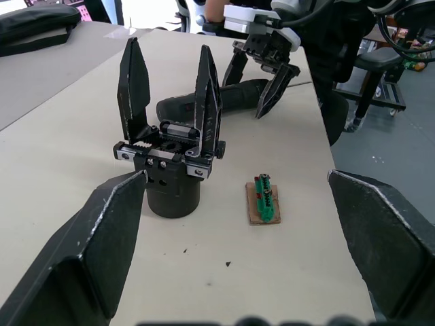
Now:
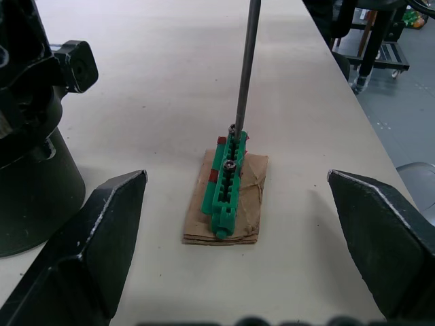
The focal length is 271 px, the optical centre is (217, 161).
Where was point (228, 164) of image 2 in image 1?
[265, 190]
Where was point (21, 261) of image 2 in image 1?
[180, 221]
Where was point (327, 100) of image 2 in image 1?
[313, 156]
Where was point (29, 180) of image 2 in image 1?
[192, 189]
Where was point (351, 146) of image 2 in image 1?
[321, 184]
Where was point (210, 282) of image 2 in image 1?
[256, 234]
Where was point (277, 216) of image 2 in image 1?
[283, 213]
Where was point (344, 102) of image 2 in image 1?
[322, 159]
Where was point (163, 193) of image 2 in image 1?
[232, 199]
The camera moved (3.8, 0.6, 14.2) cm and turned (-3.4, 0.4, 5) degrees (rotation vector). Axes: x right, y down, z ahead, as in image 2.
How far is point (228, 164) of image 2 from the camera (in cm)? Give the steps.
In image 1: (265, 190)
Lens distortion: small
Without the rotation = (265, 190) rotated by (3.4, -0.4, -5) degrees = (264, 170)
Shift in x = 264 − 228 = 36 px
Pixels from centre = 264 − 217 = 47 px
Depth = (focal length × move right − pixels from centre × move ahead) ÷ shift = (271 × 3.8 − 47 × 14.2) ÷ 36 = (1029.8 − 667.4) ÷ 36 = 362.4 ÷ 36 = 10.1 cm
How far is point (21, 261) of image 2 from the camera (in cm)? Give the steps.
In image 1: (180, 221)
Lens distortion: small
Without the rotation = (180, 221) rotated by (3.4, -0.4, -5) degrees = (183, 207)
Shift in x = 183 − 21 = 162 px
Pixels from centre = 183 − 217 = -34 px
Depth = (focal length × move right − pixels from centre × move ahead) ÷ shift = (271 × 3.8 − (-34) × 14.2) ÷ 162 = (1029.8 − (-482.8)) ÷ 162 = 1512.6 ÷ 162 = 9.3 cm
